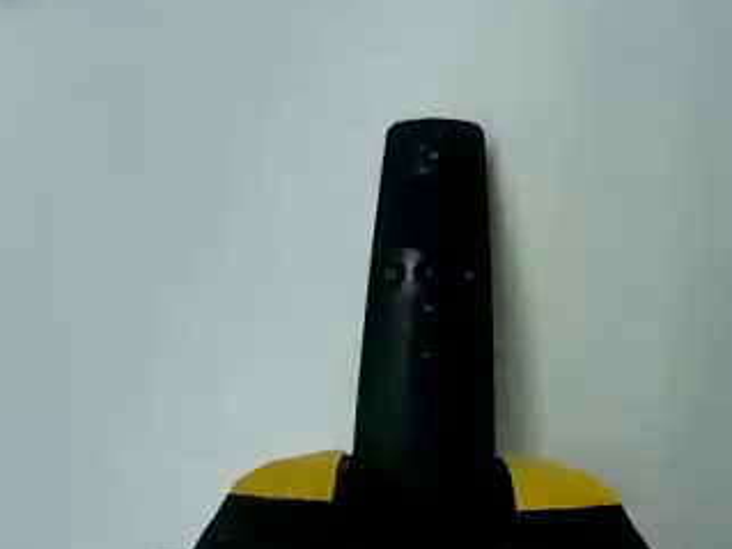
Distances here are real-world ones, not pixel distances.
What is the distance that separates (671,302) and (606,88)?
93 mm

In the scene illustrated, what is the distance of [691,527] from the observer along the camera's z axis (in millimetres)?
120

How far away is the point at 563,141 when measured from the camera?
0.172m

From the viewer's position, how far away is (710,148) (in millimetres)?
153

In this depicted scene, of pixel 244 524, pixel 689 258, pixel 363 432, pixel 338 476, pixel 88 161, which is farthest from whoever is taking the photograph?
pixel 88 161

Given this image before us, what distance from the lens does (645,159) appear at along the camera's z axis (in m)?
0.160

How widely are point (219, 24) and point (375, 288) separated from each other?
206 millimetres

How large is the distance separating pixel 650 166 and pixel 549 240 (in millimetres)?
52

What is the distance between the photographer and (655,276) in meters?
0.149

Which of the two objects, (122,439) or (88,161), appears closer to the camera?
(122,439)

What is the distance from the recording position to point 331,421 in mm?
168

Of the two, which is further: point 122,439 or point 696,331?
point 122,439

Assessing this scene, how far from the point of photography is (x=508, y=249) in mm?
167

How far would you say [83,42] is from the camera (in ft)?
0.959

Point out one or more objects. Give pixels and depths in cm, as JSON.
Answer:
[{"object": "white table", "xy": [129, 196], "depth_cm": 22.6}, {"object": "slim black remote control", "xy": [423, 313], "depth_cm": 12.6}]

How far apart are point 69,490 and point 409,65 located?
0.263 metres

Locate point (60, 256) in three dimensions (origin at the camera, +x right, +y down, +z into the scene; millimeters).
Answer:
(-170, -4, 230)

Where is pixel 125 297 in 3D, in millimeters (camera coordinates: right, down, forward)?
(-114, 14, 209)
